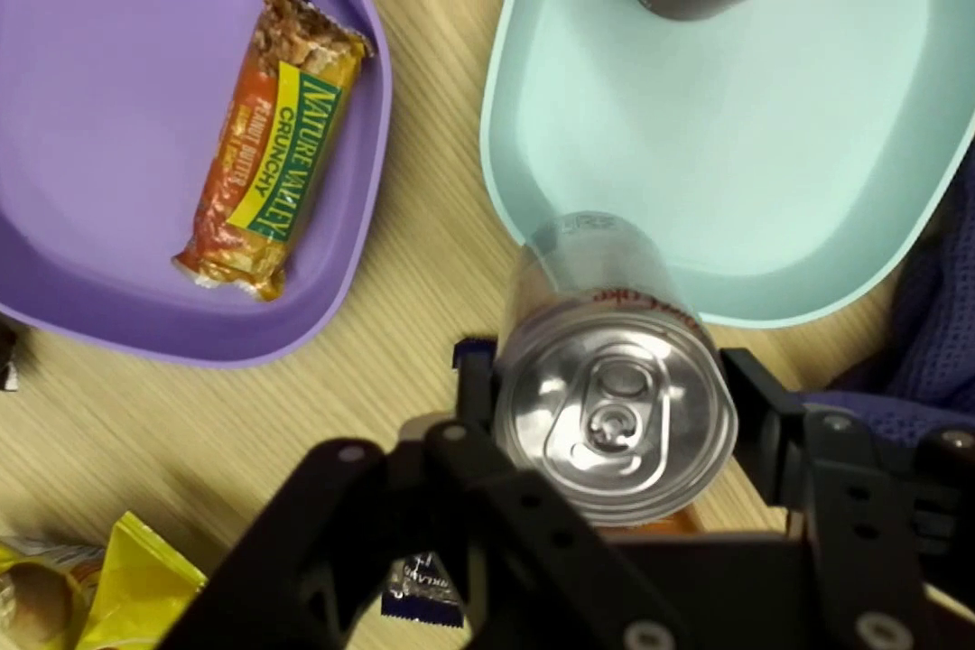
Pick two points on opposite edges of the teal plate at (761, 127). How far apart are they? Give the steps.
True size ~ 18.6 cm
Edge pixels: (483, 163), (958, 163)
Size in pixels = 958 - 483 = 475 px
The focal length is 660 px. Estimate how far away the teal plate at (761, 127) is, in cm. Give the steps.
Depth = focal length * true size / size in pixels = 660 * 18.6 / 475 = 25.8 cm
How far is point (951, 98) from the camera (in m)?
0.261
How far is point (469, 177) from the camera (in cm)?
28.9
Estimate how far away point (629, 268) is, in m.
0.170
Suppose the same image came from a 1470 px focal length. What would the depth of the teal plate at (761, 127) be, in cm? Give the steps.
Depth = focal length * true size / size in pixels = 1470 * 18.6 / 475 = 57.6 cm
